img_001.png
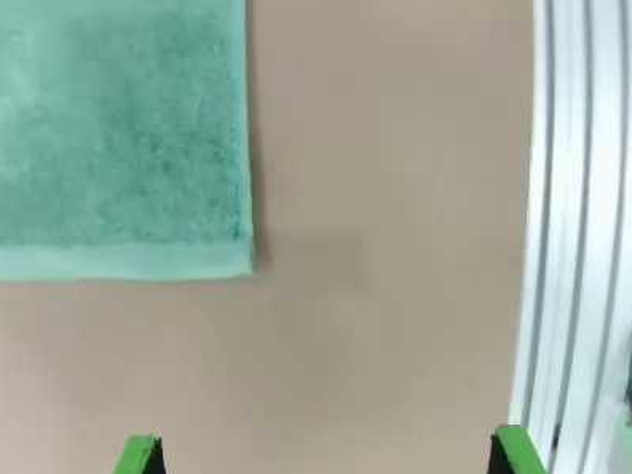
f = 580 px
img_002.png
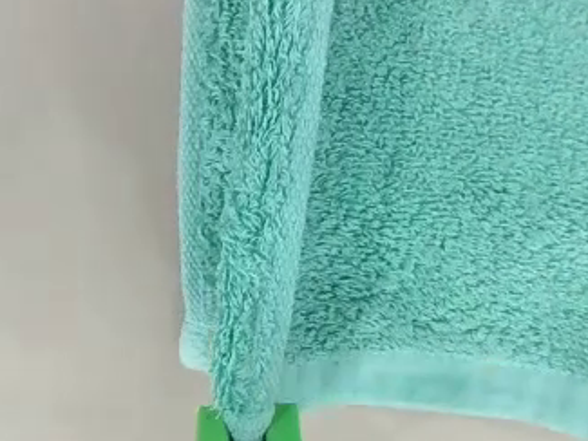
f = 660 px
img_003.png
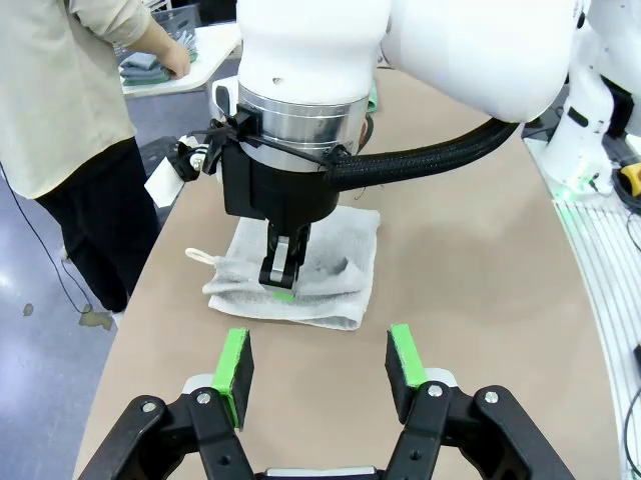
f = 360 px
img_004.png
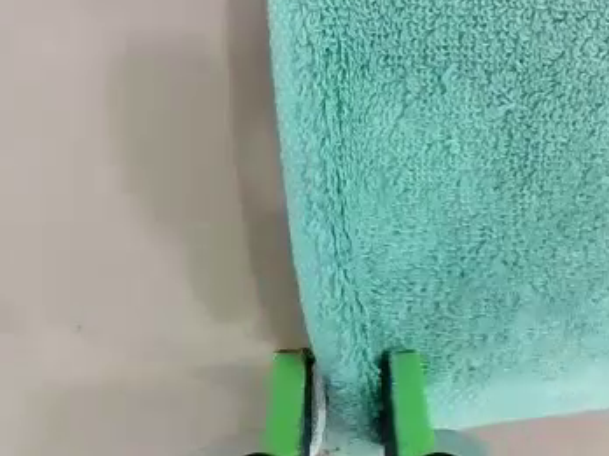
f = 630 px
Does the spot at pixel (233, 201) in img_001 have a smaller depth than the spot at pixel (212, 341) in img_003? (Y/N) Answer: Y
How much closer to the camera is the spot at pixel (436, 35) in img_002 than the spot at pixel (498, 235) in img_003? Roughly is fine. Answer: 32 cm
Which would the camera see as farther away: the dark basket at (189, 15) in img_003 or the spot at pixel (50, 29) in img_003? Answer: the dark basket at (189, 15) in img_003
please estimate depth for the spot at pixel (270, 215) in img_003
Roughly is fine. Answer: ~27 cm
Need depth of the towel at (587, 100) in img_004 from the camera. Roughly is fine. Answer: ~12 cm
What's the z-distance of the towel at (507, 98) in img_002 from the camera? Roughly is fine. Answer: ~15 cm
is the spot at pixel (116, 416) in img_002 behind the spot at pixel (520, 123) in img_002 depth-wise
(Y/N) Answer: Y
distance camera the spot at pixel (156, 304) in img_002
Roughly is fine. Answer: ~18 cm
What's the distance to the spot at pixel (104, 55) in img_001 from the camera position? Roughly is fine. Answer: ~27 cm
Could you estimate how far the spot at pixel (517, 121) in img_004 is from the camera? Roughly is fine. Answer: ~12 cm
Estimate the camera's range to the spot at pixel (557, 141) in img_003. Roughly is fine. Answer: ~70 cm
